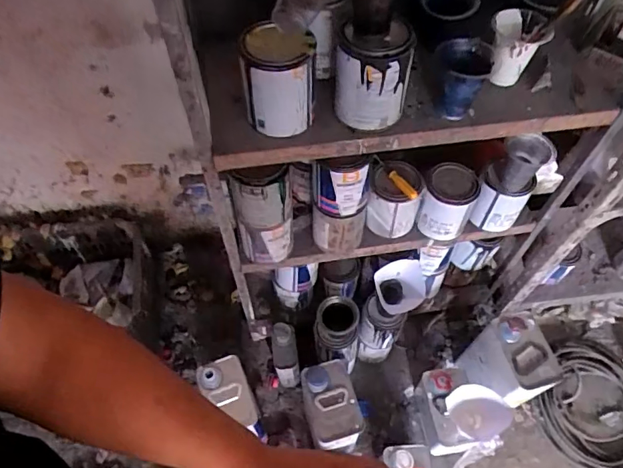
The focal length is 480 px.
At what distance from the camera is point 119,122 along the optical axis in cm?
107.0

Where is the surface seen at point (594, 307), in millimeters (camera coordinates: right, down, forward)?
(858, 224, 1448)

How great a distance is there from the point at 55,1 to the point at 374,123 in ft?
1.900

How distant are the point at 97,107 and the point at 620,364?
156.0 centimetres

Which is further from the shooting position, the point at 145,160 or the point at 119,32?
the point at 145,160

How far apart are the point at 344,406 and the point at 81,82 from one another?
0.881 metres

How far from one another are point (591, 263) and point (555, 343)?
0.262 m

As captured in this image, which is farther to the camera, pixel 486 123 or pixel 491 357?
pixel 491 357

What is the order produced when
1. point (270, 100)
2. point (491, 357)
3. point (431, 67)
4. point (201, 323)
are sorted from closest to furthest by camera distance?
point (270, 100) < point (431, 67) < point (491, 357) < point (201, 323)

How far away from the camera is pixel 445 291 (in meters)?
1.402

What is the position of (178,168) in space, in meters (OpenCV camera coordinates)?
(-0.343, -0.170, 1.236)

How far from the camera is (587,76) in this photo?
84.4cm

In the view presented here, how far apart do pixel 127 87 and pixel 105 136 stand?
17.5cm

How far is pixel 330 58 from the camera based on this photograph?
78.7 cm

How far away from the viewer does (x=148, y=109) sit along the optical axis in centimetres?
104.9

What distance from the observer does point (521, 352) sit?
110.3 centimetres

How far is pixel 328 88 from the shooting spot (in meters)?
0.847

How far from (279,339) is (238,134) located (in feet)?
1.911

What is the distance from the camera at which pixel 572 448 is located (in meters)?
1.272

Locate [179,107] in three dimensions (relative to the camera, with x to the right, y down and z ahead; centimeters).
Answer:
(-28.7, -27.5, 104.4)

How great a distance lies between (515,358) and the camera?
3.644 feet

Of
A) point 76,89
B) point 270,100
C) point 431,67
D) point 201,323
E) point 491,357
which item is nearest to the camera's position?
point 270,100

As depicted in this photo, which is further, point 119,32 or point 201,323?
point 201,323
